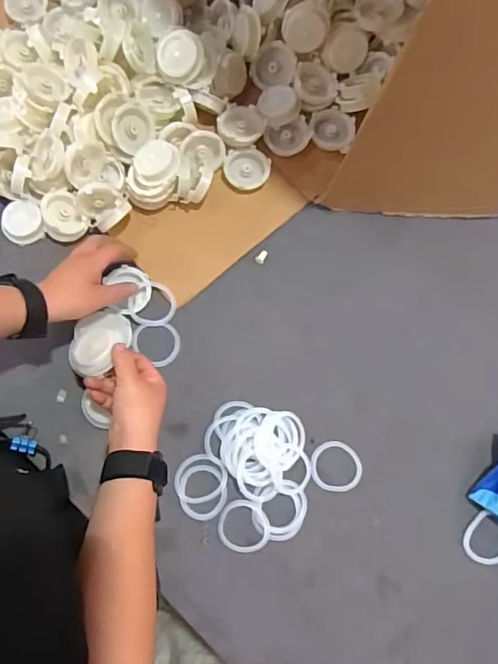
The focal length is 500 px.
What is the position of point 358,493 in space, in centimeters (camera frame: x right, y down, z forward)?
(12.0, 18.8, 59.9)

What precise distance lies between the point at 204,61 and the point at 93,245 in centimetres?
26.1

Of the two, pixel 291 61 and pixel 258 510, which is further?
pixel 291 61

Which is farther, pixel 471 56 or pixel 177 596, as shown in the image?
pixel 177 596

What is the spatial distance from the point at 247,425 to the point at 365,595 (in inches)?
8.83

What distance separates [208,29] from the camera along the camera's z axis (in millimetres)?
670

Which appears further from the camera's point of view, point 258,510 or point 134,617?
point 258,510

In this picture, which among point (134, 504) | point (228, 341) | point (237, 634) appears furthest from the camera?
point (228, 341)

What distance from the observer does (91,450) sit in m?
0.571

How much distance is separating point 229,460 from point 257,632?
181 mm

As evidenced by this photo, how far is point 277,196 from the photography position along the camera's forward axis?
26.19 inches

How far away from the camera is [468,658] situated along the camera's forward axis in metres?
0.569

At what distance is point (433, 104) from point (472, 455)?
0.378 meters

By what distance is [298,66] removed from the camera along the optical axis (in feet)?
2.201

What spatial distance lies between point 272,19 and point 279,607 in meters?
0.710

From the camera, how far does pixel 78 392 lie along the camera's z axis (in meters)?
0.582

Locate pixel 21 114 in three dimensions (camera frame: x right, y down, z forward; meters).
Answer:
(-0.289, -0.271, 0.601)

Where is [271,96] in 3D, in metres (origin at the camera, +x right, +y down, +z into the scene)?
(0.022, -0.308, 0.676)

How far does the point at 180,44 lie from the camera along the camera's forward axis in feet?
1.946

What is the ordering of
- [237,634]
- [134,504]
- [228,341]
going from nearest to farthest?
[134,504]
[237,634]
[228,341]

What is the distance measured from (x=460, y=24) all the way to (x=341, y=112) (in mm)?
290

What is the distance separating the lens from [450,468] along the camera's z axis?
0.605m

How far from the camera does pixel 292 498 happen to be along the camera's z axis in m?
0.581
